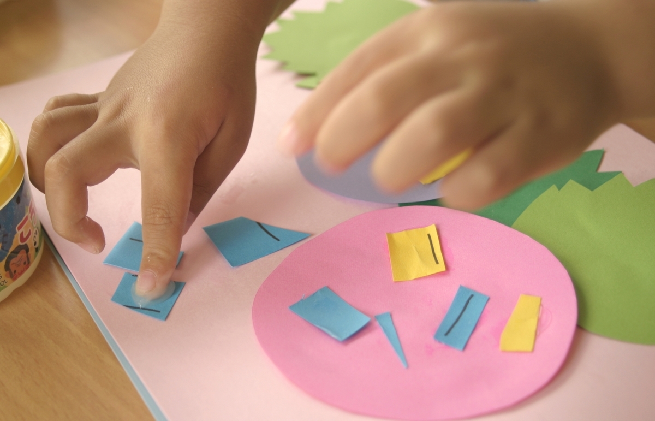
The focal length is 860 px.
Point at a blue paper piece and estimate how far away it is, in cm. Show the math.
Position in the image: (249, 240)
Endpoints: (210, 238), (308, 236)
Span in pixels = sqrt((308 - 210)^2 + (238 - 236)^2) = 98 px
True span: about 3.4 cm
Depth = focal length * true span / span in pixels = 860 * 3.4 / 98 = 29.8 cm
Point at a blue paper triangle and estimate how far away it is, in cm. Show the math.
Position in the image: (392, 335)
Endpoints: (382, 313), (406, 367)
Span in pixels = sqrt((406 - 382)^2 + (367 - 313)^2) = 59 px
True span: about 1.8 cm
Depth = focal length * true span / span in pixels = 860 * 1.8 / 59 = 26.2 cm
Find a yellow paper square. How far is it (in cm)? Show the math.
Position in the image: (415, 253)
Endpoints: (391, 259), (441, 247)
Span in pixels = sqrt((441 - 391)^2 + (259 - 247)^2) = 51 px
True span: about 1.7 cm
Depth = focal length * true span / span in pixels = 860 * 1.7 / 51 = 28.7 cm
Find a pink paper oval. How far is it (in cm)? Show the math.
Position in the image: (417, 319)
Endpoints: (255, 321), (574, 316)
Span in pixels = sqrt((574 - 255)^2 + (321 - 316)^2) = 319 px
True span: about 9.8 cm
Depth = focal length * true span / span in pixels = 860 * 9.8 / 319 = 26.4 cm
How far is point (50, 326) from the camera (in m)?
0.272
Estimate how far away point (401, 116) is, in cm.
20.1
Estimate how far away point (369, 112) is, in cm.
19.9
